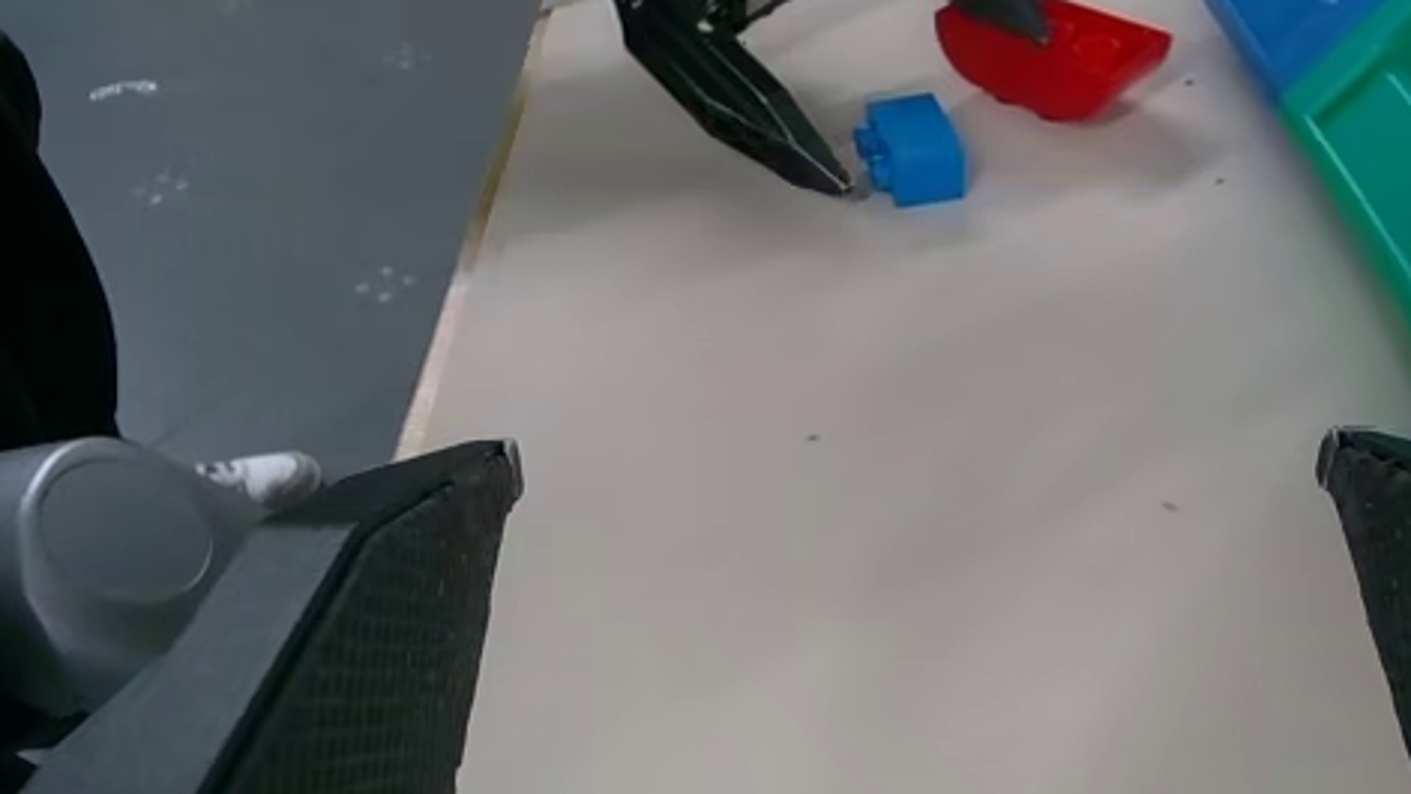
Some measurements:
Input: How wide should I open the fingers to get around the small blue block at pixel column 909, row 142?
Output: About 2.6 cm.
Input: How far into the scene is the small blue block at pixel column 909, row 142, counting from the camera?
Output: Approximately 30.6 cm.
